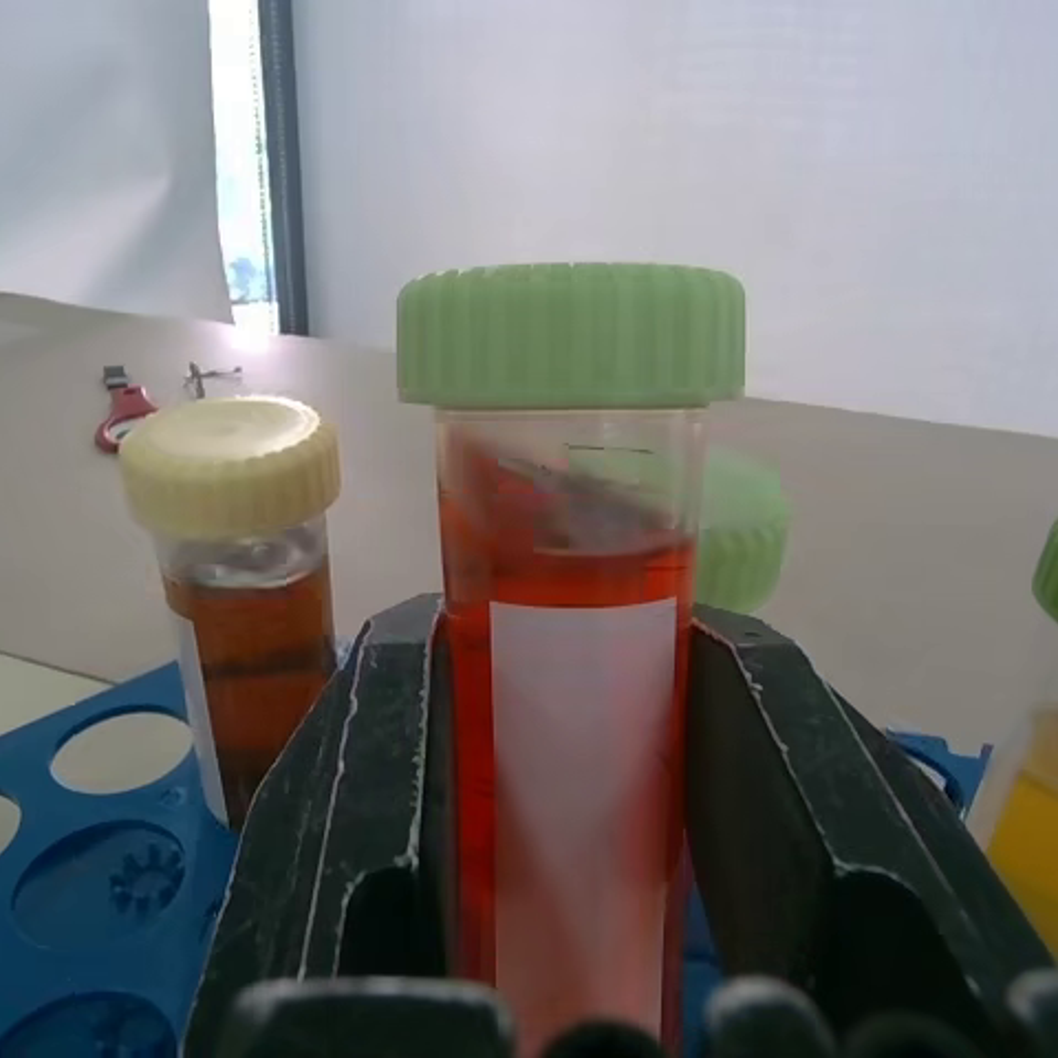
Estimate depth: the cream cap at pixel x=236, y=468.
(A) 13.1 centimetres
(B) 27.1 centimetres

A

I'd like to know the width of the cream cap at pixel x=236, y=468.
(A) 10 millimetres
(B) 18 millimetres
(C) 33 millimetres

C

